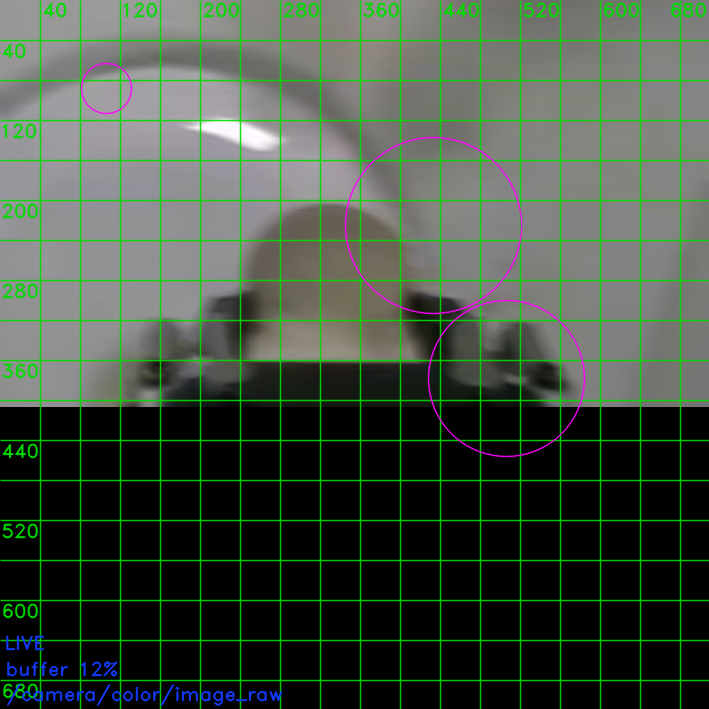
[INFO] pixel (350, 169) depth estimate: 37.9 cm
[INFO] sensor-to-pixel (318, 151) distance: 37.0 cm
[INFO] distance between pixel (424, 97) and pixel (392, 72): 2.9 cm
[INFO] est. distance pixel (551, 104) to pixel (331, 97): 16.5 cm
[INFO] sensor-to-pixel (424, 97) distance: 40.5 cm
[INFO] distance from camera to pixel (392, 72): 39.6 cm
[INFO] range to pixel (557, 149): 43.9 cm
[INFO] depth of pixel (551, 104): 43.4 cm
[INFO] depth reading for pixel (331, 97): 38.5 cm
